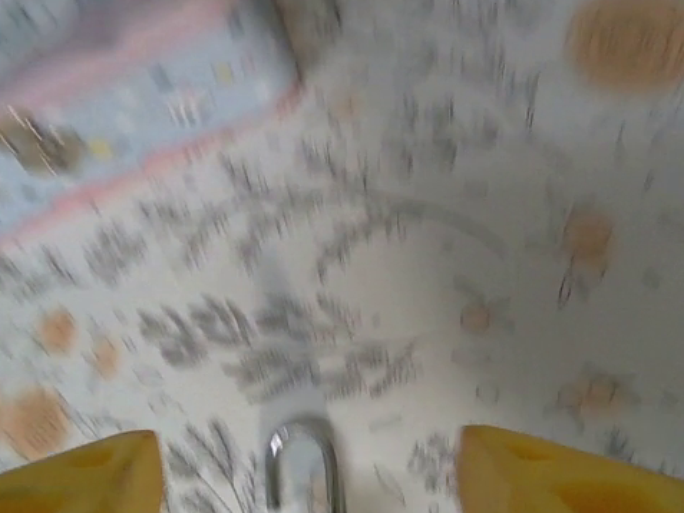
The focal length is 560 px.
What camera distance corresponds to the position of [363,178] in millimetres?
198

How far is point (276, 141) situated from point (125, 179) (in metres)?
0.067

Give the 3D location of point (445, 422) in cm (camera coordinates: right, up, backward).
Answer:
(3.2, -5.2, -17.8)

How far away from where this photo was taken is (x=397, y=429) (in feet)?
0.594

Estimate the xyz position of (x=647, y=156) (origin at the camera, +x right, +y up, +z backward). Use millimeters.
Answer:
(93, 30, -175)

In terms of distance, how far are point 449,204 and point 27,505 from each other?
150 millimetres

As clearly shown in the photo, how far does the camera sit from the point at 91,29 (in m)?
0.148

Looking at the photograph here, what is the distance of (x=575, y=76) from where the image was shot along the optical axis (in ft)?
0.608

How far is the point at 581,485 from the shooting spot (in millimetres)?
73

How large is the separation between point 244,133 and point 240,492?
0.131m

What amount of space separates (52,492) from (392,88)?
6.67 inches

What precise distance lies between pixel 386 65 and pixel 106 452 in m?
0.165

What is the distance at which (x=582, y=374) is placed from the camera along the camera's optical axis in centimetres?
17.0

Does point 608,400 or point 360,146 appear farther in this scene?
point 360,146

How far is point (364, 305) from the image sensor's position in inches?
7.51

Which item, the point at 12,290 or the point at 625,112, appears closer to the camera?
the point at 625,112

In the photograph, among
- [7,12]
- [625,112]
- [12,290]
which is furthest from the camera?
[12,290]

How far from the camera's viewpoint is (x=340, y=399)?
0.188m

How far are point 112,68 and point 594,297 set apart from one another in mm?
158

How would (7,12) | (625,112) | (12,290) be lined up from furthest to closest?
1. (12,290)
2. (625,112)
3. (7,12)

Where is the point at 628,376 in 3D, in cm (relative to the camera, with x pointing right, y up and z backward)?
(8.2, -3.4, -16.7)

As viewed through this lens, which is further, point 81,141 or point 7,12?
point 81,141

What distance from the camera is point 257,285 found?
20.2cm
